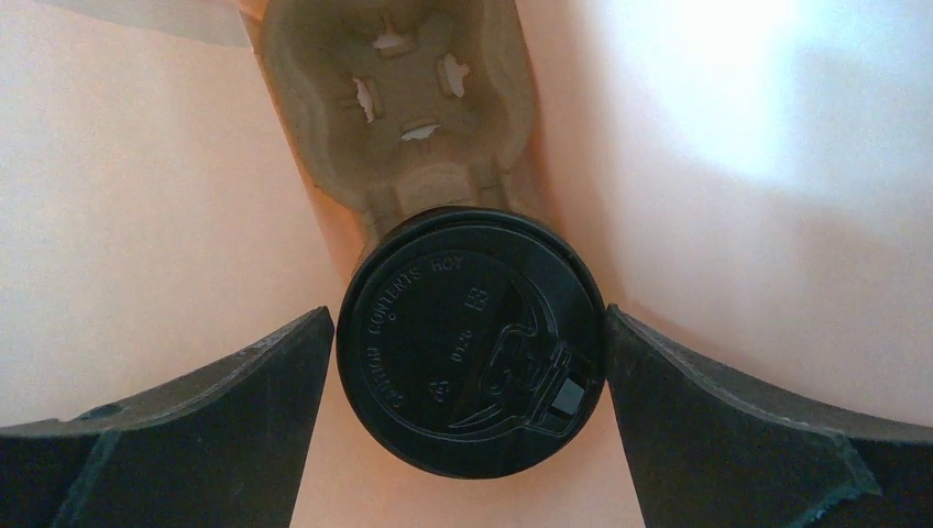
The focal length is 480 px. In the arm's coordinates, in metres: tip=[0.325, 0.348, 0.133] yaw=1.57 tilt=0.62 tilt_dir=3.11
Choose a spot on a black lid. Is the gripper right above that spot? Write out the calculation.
Black lid: pixel (471, 363)
Going straight down, the gripper lands at: (465, 318)
Error right in the image ~ 0.002 m
Error up in the image ~ -0.009 m
Image right, in the arm's axes = (cos(yaw), sin(yaw)) = (cos(1.57), sin(1.57)) = (0.001, 1.000)
Image up, in the arm's axes = (-sin(yaw), cos(yaw)) = (-1.000, 0.001)
Move = error right * image right + error up * image up = 0.002 * (0.001, 1.000) + (-0.009) * (-1.000, 0.001) = (0.009, 0.002) m
Goal = tip + move = (0.325, 0.348) + (0.009, 0.002) = (0.334, 0.350) m
Length of the move = sqrt(0.009**2 + 0.002**2) = 0.009 m
Lined up (within 0.02 m)? 0.009 < 0.02, so yes
